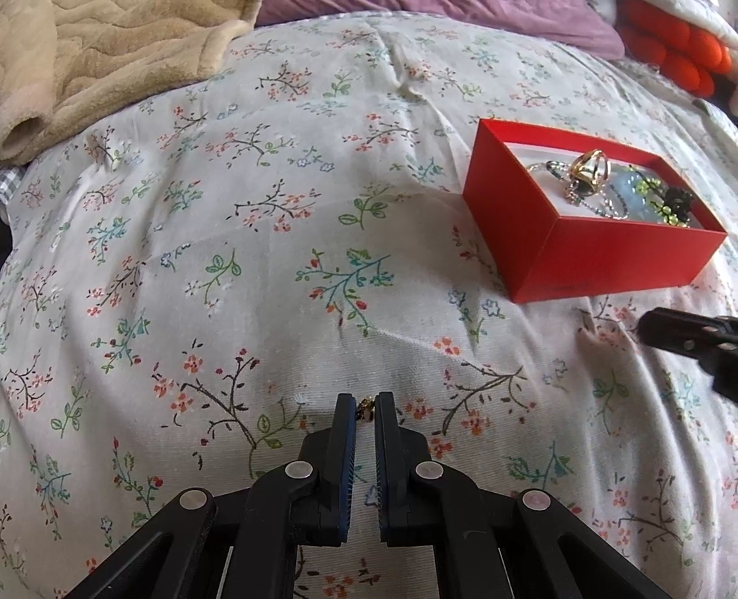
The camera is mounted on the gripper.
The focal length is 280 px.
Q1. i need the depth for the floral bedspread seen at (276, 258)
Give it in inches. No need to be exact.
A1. I'd estimate 7 in.

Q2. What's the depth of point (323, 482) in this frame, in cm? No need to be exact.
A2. That's 8 cm.

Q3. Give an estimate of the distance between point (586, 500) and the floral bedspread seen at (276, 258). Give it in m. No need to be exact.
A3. About 0.19 m.

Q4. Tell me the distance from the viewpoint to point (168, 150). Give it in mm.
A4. Maybe 268 mm.

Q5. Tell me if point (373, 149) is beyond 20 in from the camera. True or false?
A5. false

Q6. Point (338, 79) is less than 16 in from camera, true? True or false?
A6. true

